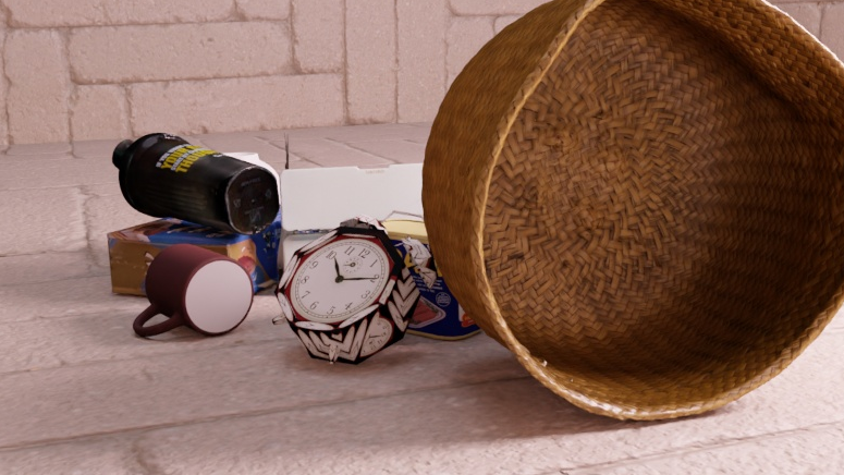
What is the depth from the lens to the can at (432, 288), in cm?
90.9
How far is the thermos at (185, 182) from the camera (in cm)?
106.5
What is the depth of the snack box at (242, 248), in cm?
112.3
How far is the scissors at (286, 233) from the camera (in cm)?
108.9
